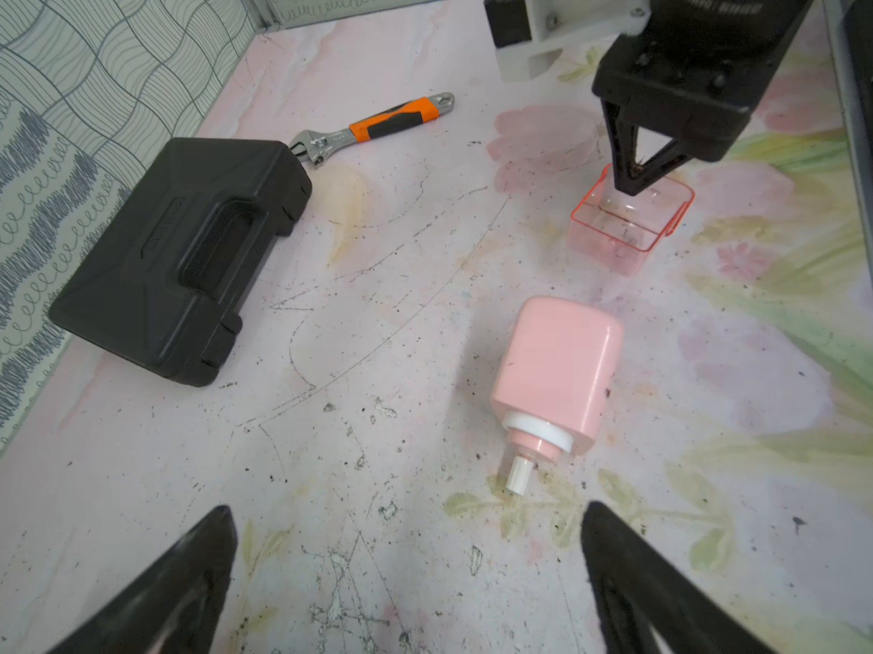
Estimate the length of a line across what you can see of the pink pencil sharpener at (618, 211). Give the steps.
True size ≈ 6.4 cm
Edge pixels: (588, 193), (661, 237)
Size in the image = √((661 - 588)² + (237 - 193)²) = 85 px
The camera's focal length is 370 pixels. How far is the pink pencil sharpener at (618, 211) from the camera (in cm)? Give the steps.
Depth = focal length × true size / size in the image = 370 × 6.4 / 85 = 27.9 cm
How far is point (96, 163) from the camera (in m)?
0.47
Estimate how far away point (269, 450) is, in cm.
30.1
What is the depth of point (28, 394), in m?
0.43
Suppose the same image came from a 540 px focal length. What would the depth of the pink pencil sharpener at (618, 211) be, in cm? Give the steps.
Depth = focal length × true size / size in the image = 540 × 6.4 / 85 = 40.7 cm
